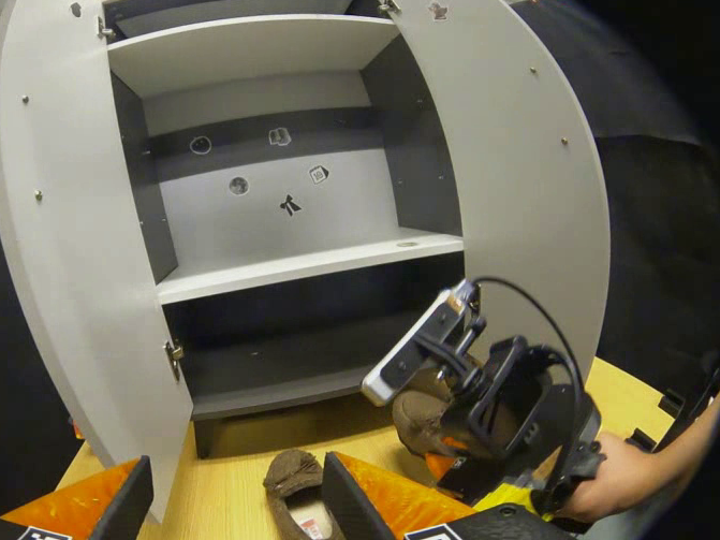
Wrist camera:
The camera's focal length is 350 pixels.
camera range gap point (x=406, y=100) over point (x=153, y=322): 23.8 centimeters
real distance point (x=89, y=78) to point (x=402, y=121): 54.4 centimeters
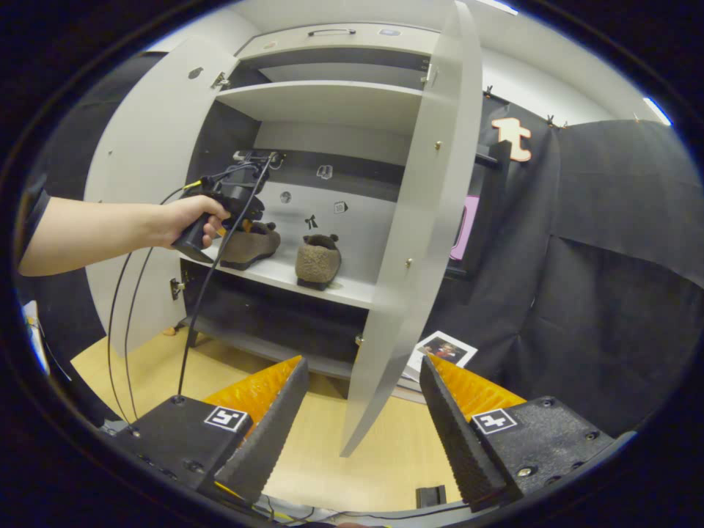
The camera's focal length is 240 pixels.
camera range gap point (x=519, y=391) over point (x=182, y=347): 25.9 centimeters
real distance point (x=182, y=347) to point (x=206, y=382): 16.5 centimeters
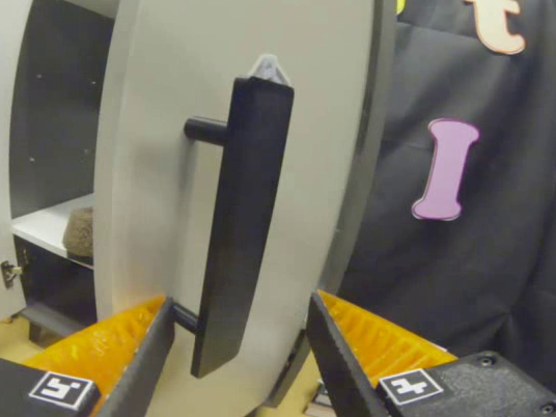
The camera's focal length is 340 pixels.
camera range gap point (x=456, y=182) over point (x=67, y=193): 22.6 centimeters
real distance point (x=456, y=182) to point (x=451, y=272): 31.5 centimeters
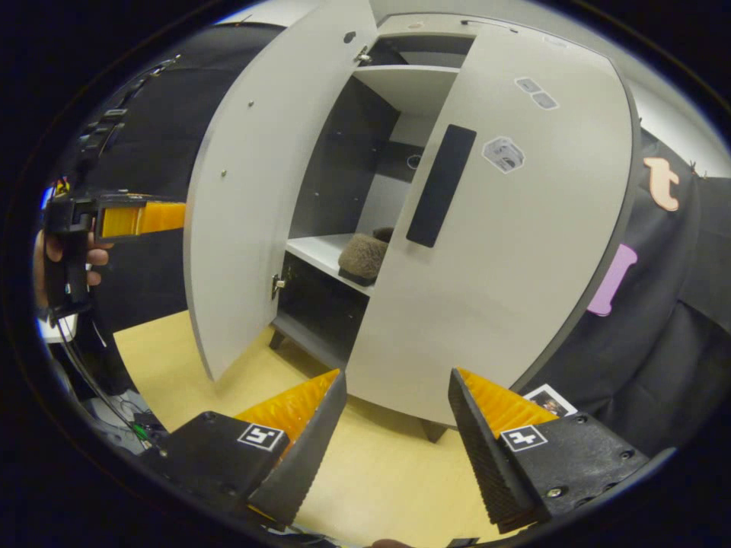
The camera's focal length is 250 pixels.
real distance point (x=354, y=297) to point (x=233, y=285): 40.0 centimeters
